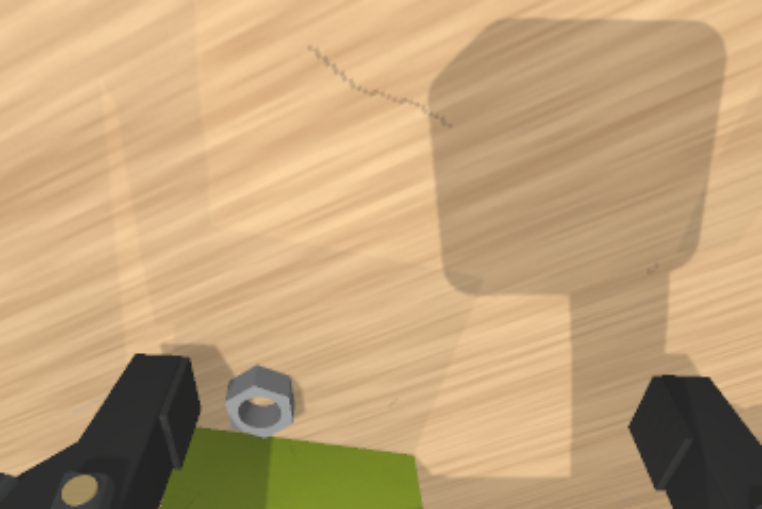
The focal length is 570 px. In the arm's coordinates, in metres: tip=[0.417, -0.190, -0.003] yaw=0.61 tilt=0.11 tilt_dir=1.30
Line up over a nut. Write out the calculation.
Nut: at (260, 414)
Where the gripper would land: (408, 353)
Offset right in the image ≈ -0.031 m
Offset up in the image ≈ -0.013 m
Image right, in the arm's axes = (cos(yaw), sin(yaw)) = (cos(0.61), sin(0.61)) = (0.820, 0.573)
Image up, in the arm's axes = (-sin(yaw), cos(yaw)) = (-0.573, 0.820)
Move = offset right × image right + offset up × image up = -0.031 × (0.820, 0.573) + (-0.013) × (-0.573, 0.820) = (-0.018, -0.028) m
Goal = tip + move = (0.417, -0.190) + (-0.018, -0.028) = (0.399, -0.218) m
Length of the move = √((-0.018)² + (-0.028)²) = 0.033 m
Already lined up (within 0.02 m)? 0.033 ≥ 0.02, so no
